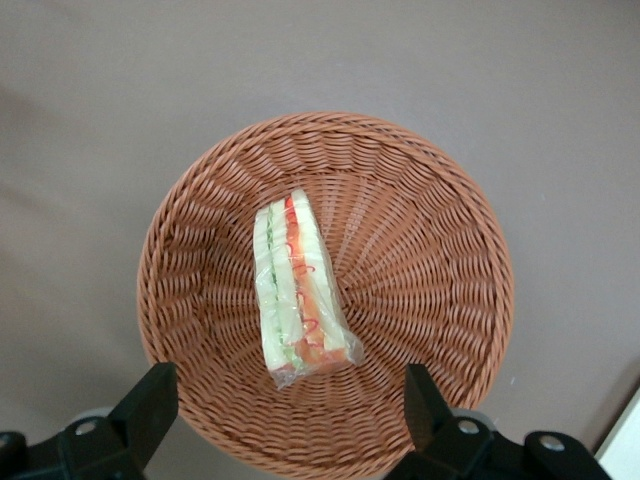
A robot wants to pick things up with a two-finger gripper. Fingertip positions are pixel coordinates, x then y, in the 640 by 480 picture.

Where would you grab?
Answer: [[241, 338], [360, 291]]

